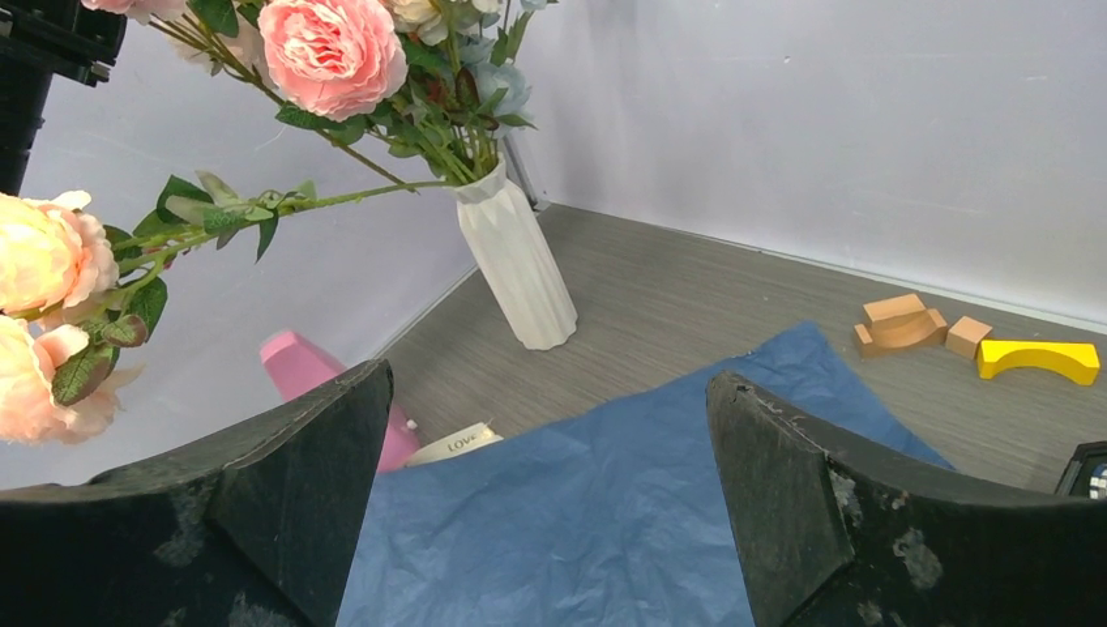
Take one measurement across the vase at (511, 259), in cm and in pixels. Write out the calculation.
Physical span ≈ 7.7 cm
Edge pixels: (483, 273), (546, 243)
Apparent span = √((546 - 483)² + (273 - 243)²) = 70 px
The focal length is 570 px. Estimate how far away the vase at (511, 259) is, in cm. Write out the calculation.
Distance from the camera = focal length · physical span / apparent span = 570 · 7.7 / 70 = 62.7 cm
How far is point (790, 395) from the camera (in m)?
0.551
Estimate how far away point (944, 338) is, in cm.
53.4
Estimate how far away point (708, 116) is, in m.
0.655
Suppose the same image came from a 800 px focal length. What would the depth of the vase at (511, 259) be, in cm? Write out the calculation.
Distance from the camera = focal length · physical span / apparent span = 800 · 7.7 / 70 = 88.0 cm
